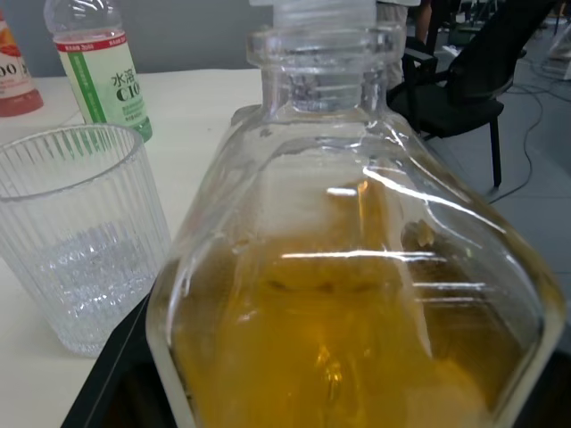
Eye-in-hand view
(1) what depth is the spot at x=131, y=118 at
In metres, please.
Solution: About 0.349 metres from the camera.
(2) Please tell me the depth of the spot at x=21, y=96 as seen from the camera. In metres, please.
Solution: Close to 0.448 metres.
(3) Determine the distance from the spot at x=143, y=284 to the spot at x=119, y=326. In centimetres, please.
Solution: 10.9 centimetres
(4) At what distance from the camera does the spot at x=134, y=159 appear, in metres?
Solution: Approximately 0.139 metres.
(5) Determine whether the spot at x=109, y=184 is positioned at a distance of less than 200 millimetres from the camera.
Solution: yes
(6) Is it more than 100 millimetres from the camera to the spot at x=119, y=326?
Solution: no
